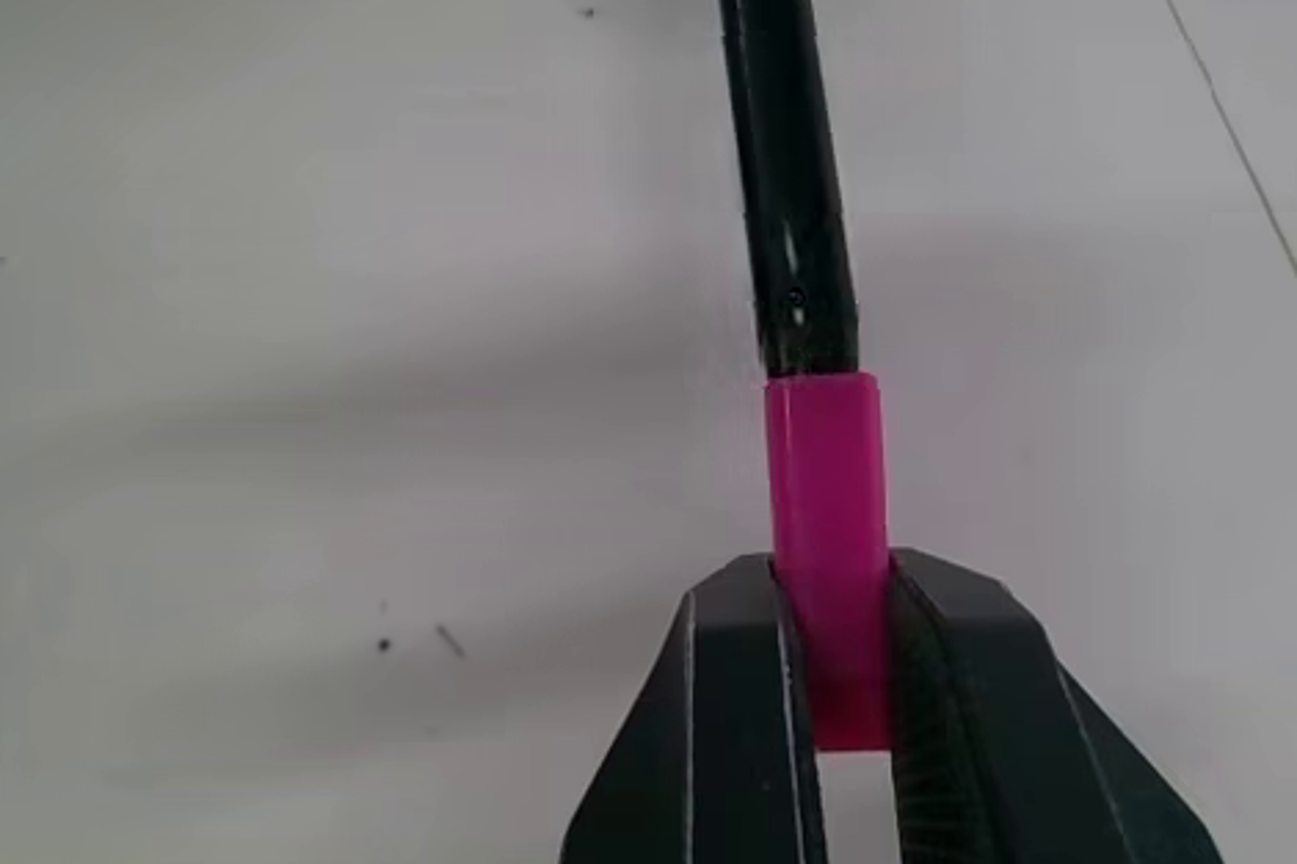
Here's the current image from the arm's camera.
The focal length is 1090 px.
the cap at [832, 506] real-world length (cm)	3
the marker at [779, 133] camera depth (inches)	4
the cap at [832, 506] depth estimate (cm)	9
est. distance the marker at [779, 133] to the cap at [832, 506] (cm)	3
